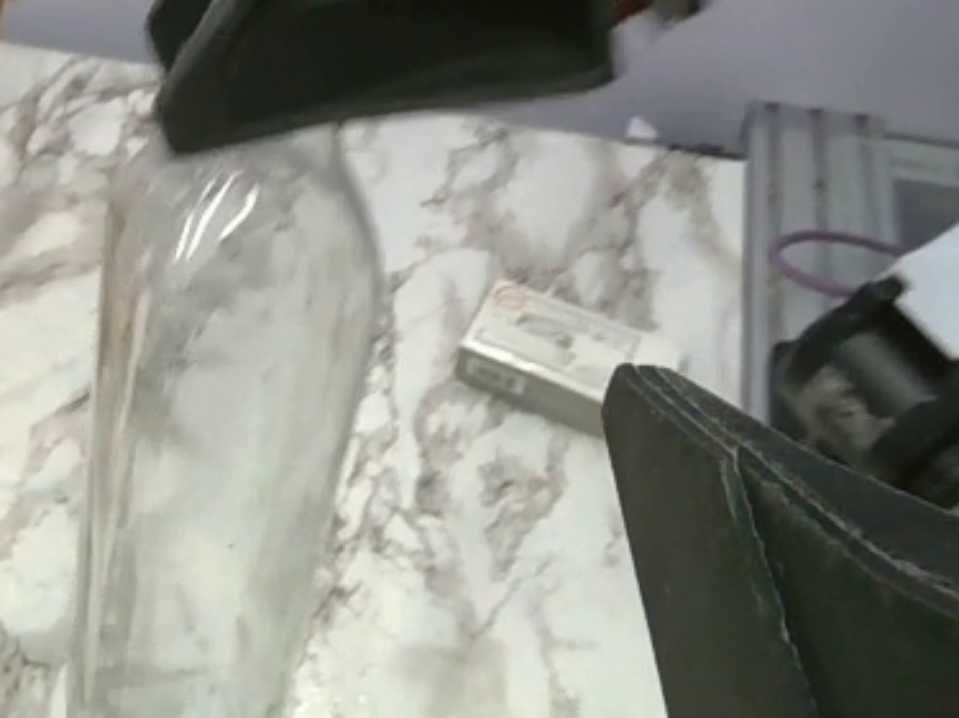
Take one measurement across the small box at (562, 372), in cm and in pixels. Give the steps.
Physical size ≈ 6.0 cm
Opposite edges: (547, 416), (585, 312)
Apparent size = √((585 - 547)² + (416 - 312)²) = 111 px
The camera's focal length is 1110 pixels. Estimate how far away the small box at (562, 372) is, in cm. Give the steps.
Depth = focal length × physical size / apparent size = 1110 × 6.0 / 111 = 60.0 cm
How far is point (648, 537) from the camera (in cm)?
13.5
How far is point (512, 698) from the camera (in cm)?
50.2
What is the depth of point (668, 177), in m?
0.729
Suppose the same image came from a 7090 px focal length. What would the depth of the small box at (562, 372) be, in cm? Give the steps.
Depth = focal length × physical size / apparent size = 7090 × 6.0 / 111 = 383.2 cm
